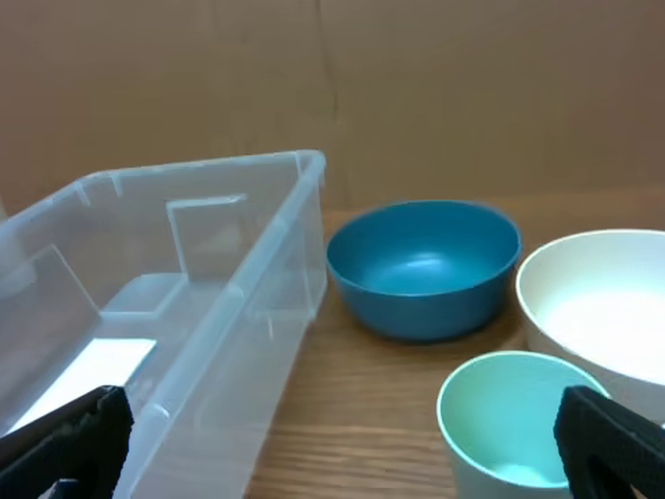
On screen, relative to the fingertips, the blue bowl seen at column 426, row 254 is higher.
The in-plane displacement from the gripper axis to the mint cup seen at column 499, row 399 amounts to 8.9 cm right and 10.8 cm down.
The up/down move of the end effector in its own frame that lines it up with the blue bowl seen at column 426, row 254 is 13.0 cm down.
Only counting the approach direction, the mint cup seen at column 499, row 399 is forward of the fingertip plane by 12.0 cm.
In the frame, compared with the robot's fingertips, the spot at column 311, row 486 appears lower.
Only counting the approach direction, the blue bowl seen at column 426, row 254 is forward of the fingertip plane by 35.4 cm.
